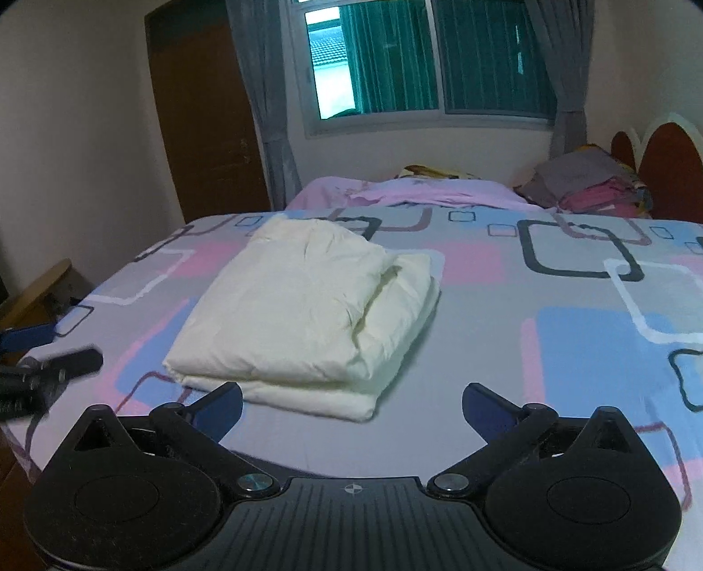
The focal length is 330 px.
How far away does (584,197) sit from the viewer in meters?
1.226

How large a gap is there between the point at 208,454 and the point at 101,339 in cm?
58.8

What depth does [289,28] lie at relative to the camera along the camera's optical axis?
65.76 inches

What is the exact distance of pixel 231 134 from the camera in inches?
80.95

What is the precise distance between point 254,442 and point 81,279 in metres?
2.207

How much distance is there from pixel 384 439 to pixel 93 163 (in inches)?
97.21

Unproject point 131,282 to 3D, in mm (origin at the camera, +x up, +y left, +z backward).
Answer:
(14, 506, -652)

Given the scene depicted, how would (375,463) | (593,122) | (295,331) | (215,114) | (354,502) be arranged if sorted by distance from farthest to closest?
1. (215,114)
2. (593,122)
3. (295,331)
4. (375,463)
5. (354,502)

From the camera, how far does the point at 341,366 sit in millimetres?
276

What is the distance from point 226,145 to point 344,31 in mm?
1124

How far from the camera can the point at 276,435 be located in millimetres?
298

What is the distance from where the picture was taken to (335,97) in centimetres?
192.5

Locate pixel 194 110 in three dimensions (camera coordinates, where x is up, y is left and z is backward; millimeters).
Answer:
(1285, 1135, -2003)

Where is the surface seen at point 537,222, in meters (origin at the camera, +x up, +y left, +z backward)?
(0.152, -0.425, -0.677)

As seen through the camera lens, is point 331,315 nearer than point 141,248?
Yes

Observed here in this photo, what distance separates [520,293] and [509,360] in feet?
0.485

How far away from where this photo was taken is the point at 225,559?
0.035m

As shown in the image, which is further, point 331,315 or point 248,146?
point 248,146

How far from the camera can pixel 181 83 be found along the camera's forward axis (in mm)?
1895

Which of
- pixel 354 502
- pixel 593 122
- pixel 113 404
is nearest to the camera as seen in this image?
pixel 354 502

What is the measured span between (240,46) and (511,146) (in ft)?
5.855

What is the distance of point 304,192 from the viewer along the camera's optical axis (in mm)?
1429

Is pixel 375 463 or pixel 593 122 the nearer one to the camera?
pixel 375 463
